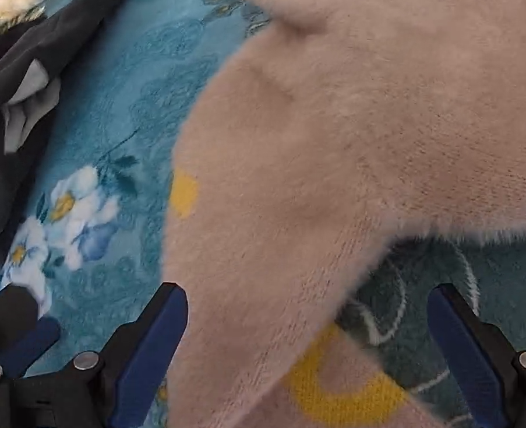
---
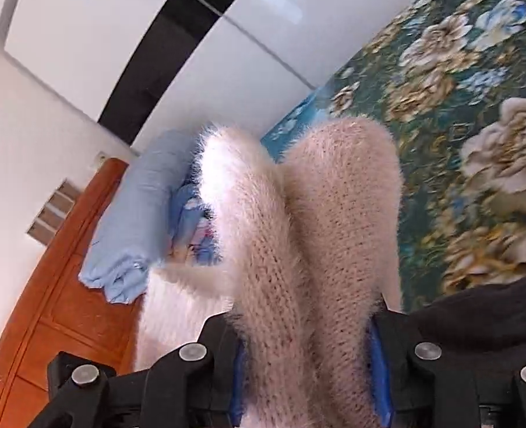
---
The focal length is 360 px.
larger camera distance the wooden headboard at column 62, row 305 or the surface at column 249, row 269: The wooden headboard at column 62, row 305
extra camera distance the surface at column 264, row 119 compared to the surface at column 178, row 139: 32.4 cm
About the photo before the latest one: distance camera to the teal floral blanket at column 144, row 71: 25.9 cm
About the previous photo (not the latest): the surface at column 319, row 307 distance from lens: 12.4 cm
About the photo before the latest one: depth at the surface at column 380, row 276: 13.1 cm
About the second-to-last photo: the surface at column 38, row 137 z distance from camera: 28.1 cm
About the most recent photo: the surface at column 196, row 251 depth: 145.3 cm
